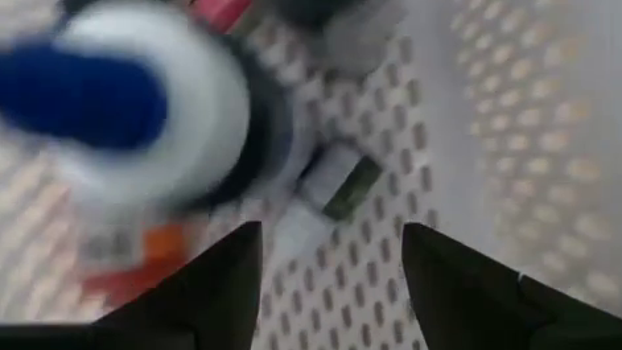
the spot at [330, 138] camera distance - 14.2 cm.
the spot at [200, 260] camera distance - 8.2 cm.
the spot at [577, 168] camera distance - 13.2 cm.
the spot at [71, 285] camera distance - 16.8 cm.
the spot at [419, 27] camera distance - 13.8 cm.
